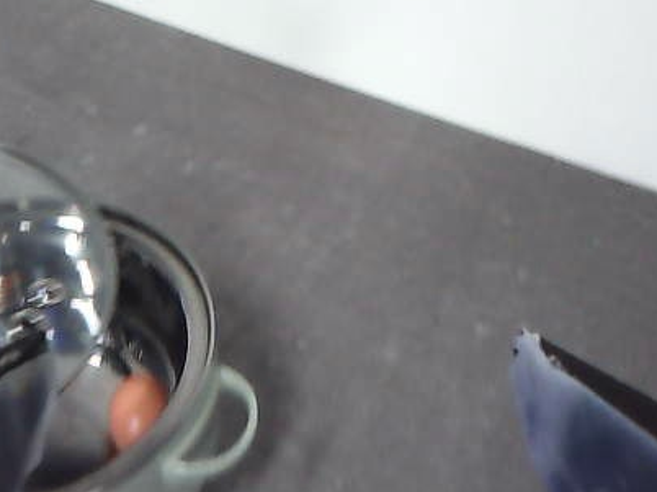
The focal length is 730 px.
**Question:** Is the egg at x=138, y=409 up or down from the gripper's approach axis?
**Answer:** down

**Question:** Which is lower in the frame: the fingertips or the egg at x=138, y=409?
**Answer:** the egg at x=138, y=409

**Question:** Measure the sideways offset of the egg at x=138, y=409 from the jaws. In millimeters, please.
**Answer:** 92 left

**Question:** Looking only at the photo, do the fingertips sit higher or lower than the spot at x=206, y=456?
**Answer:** higher

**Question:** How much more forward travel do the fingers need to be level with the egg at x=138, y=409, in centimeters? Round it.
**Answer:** 27

